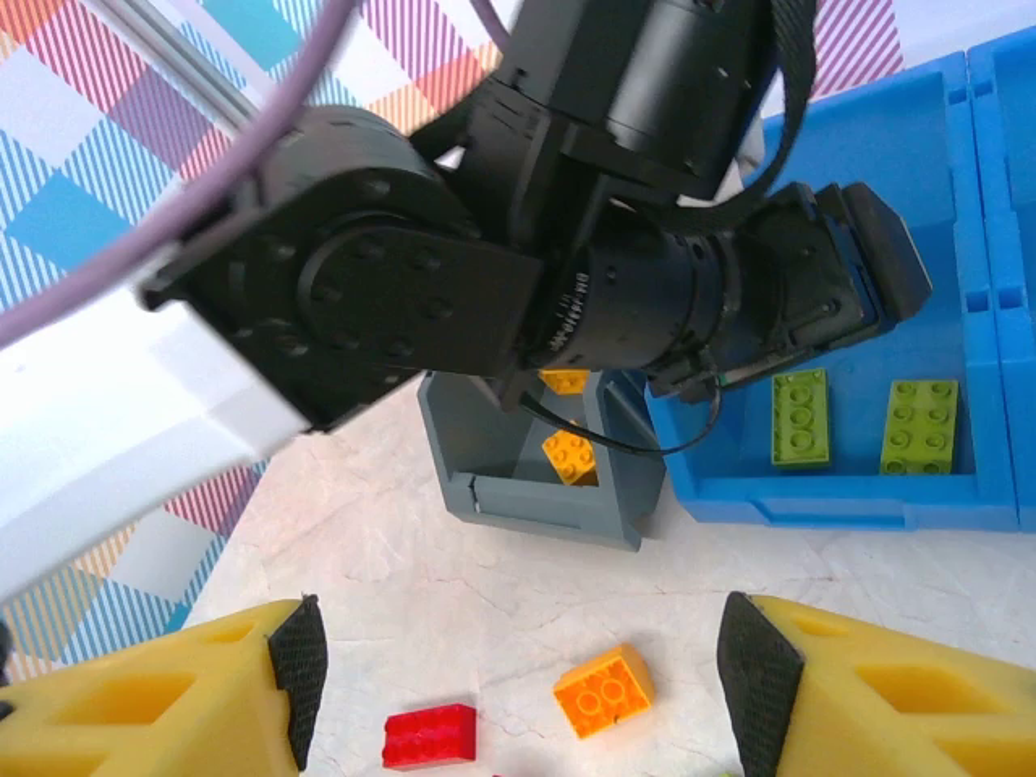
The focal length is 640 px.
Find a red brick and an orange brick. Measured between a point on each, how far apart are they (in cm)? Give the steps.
Red brick: pixel (431, 735), depth ≈ 40.9 cm
Orange brick: pixel (602, 692), depth ≈ 35.1 cm
Difference across the image ≈ 11.7 cm
Depth difference = 40.9 - 35.1 = 5.8 cm
Distance = √(difference across the image² + depth difference²) = √(11.7² + 5.8²) = 13.1 cm
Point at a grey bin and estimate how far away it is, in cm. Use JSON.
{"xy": [543, 502], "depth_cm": 41.3}
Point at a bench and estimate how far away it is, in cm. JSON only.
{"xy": [421, 599], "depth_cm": 50.3}
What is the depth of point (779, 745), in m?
0.074
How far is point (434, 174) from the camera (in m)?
0.148
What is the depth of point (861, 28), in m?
0.501
